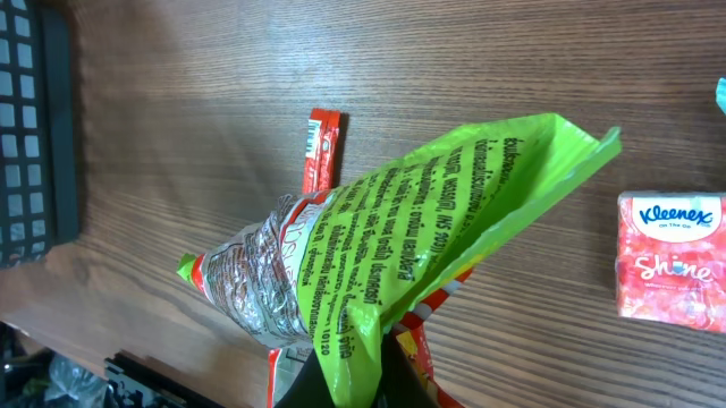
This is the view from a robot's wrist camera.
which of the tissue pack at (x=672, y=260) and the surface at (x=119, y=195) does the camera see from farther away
The more distant is the surface at (x=119, y=195).
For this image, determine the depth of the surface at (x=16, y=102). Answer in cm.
It's 43.7 centimetres away.
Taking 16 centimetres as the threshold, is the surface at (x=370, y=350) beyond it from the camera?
no
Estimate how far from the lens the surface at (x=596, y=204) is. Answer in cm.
23.7 centimetres from the camera.
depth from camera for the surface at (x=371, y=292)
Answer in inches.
Roughly 3.1 inches from the viewpoint.
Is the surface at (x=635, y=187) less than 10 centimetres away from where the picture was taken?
no
